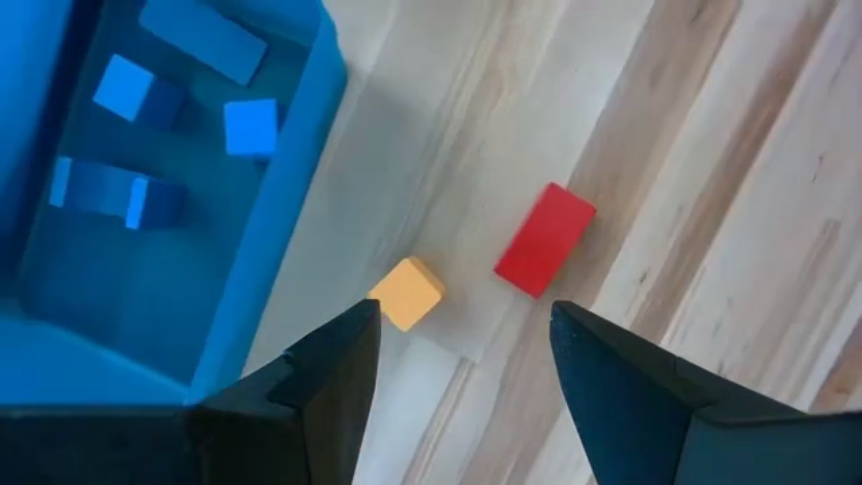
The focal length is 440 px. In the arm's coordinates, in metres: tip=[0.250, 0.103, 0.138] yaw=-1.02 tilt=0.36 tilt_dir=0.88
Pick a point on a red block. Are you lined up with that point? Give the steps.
Red block: at (552, 229)
Going straight down, the gripper lands at: (483, 276)
Gap right in the image ≈ 0.038 m
Gap up in the image ≈ 0.027 m
Image right, in the arm's axes = (cos(yaw), sin(yaw)) = (cos(-1.02), sin(-1.02)) = (0.523, -0.852)
Image up, in the arm's axes = (-sin(yaw), cos(yaw)) = (0.852, 0.523)
Move = gap right × image right + gap up × image up = 0.038 × (0.523, -0.852) + 0.027 × (0.852, 0.523) = (0.043, -0.018) m
New position = tip + move = (0.250, 0.103) + (0.043, -0.018) = (0.293, 0.085) m
Length of the move = √(0.043² + (-0.018)²) = 0.047 m
Lined up (within 0.02 m)? 0.047 ≥ 0.02, so no
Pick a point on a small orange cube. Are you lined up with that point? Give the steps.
Small orange cube: at (408, 291)
Going straight down, the gripper lands at: (483, 276)
Gap right in the image ≈ -0.039 m
Gap up in the image ≈ -0.006 m
Image right, in the arm's axes = (cos(yaw), sin(yaw)) = (cos(-1.02), sin(-1.02)) = (0.523, -0.852)
Image up, in the arm's axes = (-sin(yaw), cos(yaw)) = (0.852, 0.523)
Move = gap right × image right + gap up × image up = -0.039 × (0.523, -0.852) + (-0.006) × (0.852, 0.523) = (-0.026, 0.030) m
New position = tip + move = (0.250, 0.103) + (-0.026, 0.030) = (0.224, 0.133) m
Length of the move = √((-0.026)² + 0.030²) = 0.040 m
Lined up (within 0.02 m)? 0.040 ≥ 0.02, so no
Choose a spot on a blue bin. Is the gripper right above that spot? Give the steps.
Blue bin: at (132, 305)
Going straight down, the gripper lands at: (483, 276)
Gap right in the image ≈ -0.228 m
Gap up in the image ≈ -0.020 m
Image right, in the arm's axes = (cos(yaw), sin(yaw)) = (cos(-1.02), sin(-1.02)) = (0.523, -0.852)
Image up, in the arm's axes = (-sin(yaw), cos(yaw)) = (0.852, 0.523)
Move = gap right × image right + gap up × image up = -0.228 × (0.523, -0.852) + (-0.020) × (0.852, 0.523) = (-0.136, 0.184) m
New position = tip + move = (0.250, 0.103) + (-0.136, 0.184) = (0.114, 0.287) m
Length of the move = √((-0.136)² + 0.184²) = 0.229 m
Lined up (within 0.02 m)? 0.229 ≥ 0.02, so no
